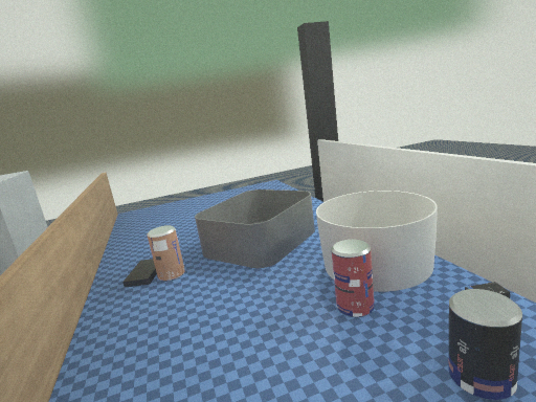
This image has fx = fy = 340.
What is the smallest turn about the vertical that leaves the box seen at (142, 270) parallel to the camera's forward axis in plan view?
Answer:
3 deg.
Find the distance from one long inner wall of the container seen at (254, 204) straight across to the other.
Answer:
24.0 cm.
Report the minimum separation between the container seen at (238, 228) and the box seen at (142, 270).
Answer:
10.5 cm.
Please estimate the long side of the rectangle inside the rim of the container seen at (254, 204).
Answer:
27.4 cm.
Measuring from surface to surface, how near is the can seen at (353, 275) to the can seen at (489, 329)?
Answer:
14.5 cm.
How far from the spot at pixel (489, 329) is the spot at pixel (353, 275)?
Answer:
21.2 cm.
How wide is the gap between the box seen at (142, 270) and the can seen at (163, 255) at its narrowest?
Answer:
1.1 cm.
